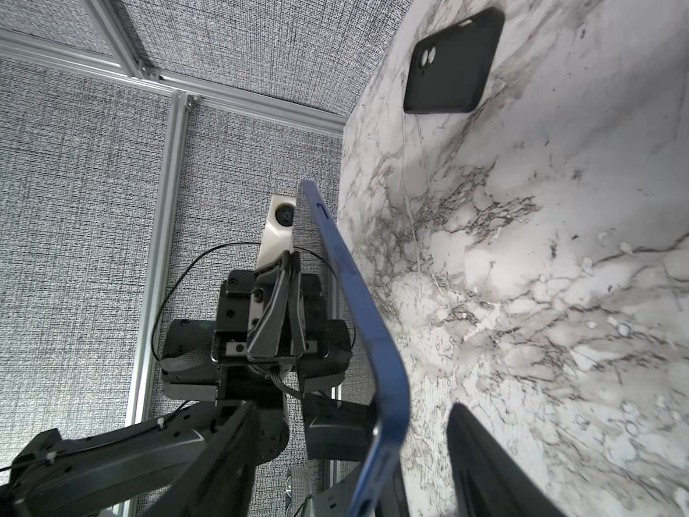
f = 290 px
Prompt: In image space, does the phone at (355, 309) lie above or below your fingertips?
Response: above

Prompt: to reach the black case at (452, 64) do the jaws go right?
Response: yes

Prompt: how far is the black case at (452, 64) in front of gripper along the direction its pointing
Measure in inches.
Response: approximately 10.7 in

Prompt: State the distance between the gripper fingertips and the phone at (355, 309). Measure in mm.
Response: approximately 40 mm

